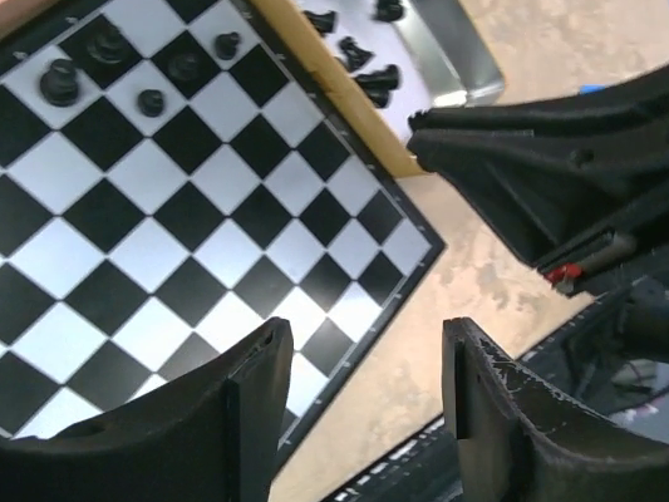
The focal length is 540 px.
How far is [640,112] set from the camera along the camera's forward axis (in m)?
0.183

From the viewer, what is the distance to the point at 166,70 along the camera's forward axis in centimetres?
32.2

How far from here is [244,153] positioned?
345 millimetres

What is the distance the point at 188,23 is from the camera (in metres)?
0.326

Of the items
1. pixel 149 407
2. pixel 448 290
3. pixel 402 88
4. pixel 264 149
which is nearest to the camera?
pixel 149 407

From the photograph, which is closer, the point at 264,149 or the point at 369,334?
the point at 264,149

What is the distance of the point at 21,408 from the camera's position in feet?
0.974

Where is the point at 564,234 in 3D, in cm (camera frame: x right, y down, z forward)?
(9.5, -0.7, 21.3)

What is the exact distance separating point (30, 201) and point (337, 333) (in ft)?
0.646

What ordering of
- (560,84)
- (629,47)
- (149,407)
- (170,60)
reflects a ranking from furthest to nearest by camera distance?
(629,47) > (560,84) > (170,60) > (149,407)

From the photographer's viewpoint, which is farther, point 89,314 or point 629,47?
point 629,47

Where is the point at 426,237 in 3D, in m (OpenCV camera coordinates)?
(0.072, -0.010, 0.415)

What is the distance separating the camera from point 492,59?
39.8 cm

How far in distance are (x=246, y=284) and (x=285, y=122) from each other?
0.353 ft

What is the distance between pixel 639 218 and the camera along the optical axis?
0.179 m

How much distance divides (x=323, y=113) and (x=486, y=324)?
236mm

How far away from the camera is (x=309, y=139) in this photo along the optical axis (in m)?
0.366

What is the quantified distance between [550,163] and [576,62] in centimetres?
40.0

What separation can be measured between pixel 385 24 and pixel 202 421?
38.4 centimetres

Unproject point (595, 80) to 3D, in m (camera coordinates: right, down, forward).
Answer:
(0.275, -0.180, 0.533)

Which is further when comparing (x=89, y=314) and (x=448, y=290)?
(x=448, y=290)

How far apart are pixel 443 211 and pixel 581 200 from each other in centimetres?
24.3

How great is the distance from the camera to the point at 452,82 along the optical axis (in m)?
0.437
